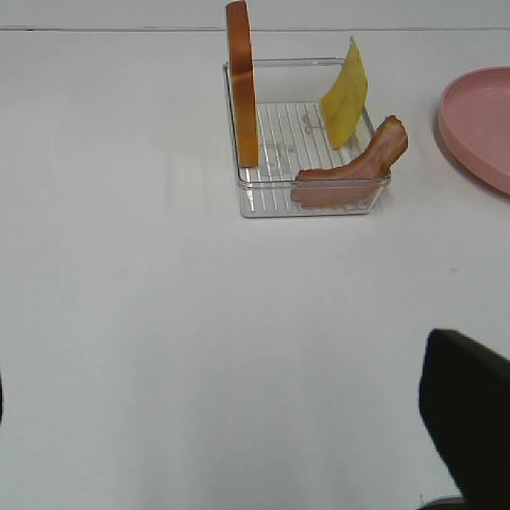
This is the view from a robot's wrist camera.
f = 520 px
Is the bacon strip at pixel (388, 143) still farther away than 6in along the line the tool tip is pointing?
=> Yes.
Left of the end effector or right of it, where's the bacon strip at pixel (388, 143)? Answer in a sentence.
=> To center on the bacon strip at pixel (388, 143), the arm must translate right.
